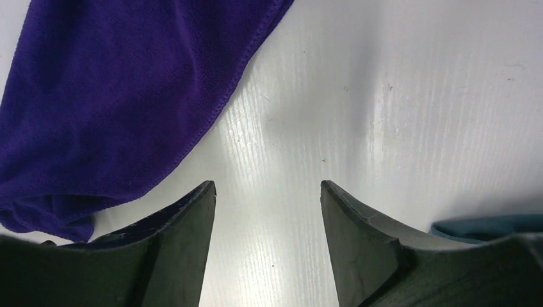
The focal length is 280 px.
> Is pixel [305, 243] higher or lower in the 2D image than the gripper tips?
lower
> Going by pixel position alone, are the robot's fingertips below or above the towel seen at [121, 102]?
below
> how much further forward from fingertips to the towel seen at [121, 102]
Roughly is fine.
7 centimetres
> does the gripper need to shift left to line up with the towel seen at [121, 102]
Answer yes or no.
yes
